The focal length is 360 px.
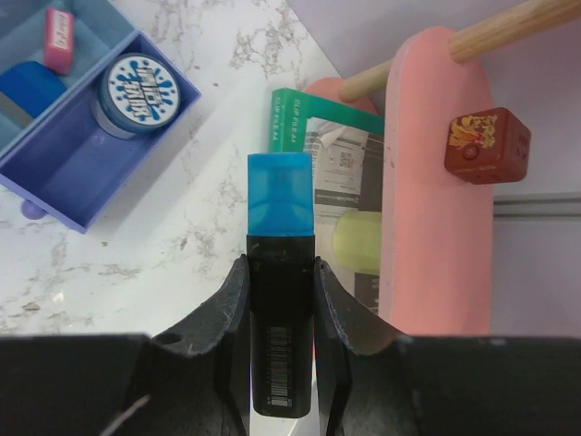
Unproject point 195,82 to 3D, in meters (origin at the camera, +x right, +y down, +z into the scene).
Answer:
(-0.110, -0.156, 0.417)

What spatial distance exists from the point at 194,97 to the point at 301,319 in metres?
0.280

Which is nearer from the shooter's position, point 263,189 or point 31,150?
point 263,189

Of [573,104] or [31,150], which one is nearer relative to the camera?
[31,150]

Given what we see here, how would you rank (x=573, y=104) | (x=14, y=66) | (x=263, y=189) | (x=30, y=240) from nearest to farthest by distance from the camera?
(x=263, y=189) < (x=14, y=66) < (x=30, y=240) < (x=573, y=104)

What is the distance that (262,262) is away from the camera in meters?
0.131

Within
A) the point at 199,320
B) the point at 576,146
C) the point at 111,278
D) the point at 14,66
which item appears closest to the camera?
the point at 199,320

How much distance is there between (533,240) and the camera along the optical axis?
1.751 ft

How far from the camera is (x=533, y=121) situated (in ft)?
1.467

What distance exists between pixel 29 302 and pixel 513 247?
24.73 inches

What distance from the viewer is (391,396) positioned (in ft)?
0.154

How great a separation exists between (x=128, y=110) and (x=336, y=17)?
314 millimetres

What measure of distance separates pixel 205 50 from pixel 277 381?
15.78 inches

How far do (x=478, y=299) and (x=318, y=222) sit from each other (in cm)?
20.6

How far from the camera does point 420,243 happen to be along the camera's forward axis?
34.2 cm

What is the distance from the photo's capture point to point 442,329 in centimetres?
36.2

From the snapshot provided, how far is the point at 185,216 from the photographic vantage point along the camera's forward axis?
40.9 cm

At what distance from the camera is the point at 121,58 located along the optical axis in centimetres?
30.2

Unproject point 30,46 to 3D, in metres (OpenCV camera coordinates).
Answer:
(-0.235, -0.155, 0.325)

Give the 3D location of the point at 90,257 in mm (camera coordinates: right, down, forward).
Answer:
(-198, 39, 354)

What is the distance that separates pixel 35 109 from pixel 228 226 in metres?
0.222

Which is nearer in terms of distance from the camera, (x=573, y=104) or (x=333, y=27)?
(x=573, y=104)

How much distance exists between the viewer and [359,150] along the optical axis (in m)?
0.494
